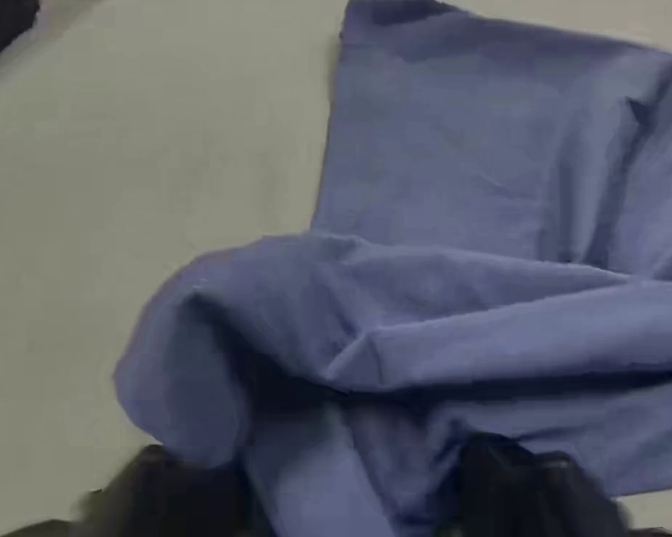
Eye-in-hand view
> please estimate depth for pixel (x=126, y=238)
Around 17.2 cm.
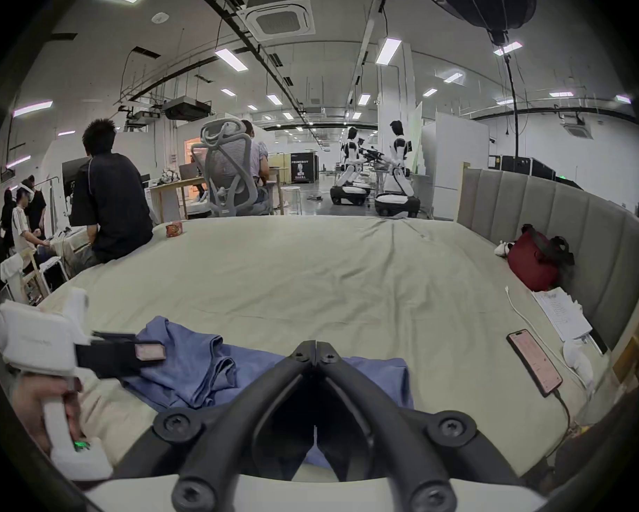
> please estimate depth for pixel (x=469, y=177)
Around 81.0 cm.
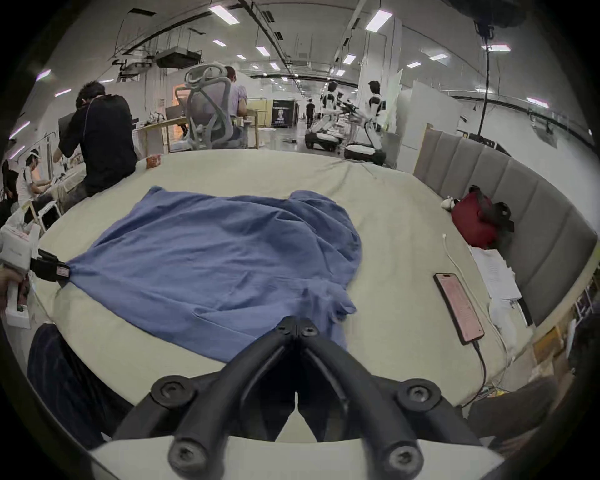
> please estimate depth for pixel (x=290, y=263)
Around 28.3 cm.
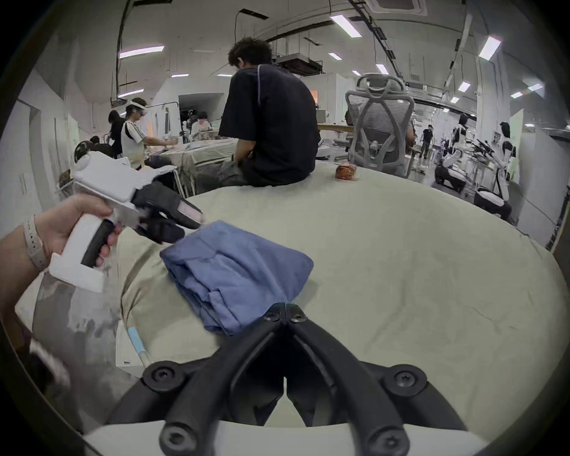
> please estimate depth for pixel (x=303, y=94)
Around 50.9 cm.
